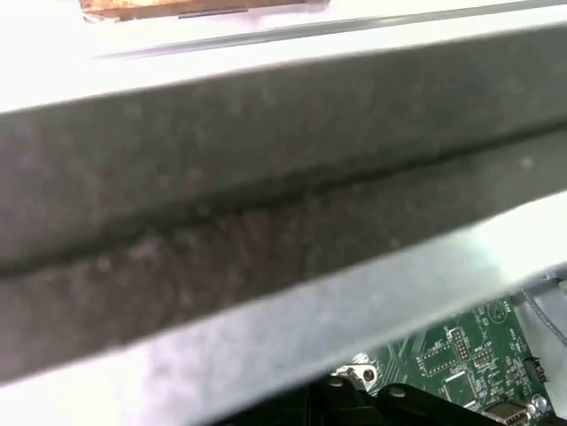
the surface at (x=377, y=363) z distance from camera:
17cm
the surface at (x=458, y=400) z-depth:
18cm
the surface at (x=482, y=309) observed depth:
19cm
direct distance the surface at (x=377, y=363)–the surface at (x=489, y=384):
7cm
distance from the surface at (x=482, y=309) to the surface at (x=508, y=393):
4cm
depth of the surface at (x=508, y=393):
18cm
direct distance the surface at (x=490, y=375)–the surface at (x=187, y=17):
26cm
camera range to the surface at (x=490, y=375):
18cm
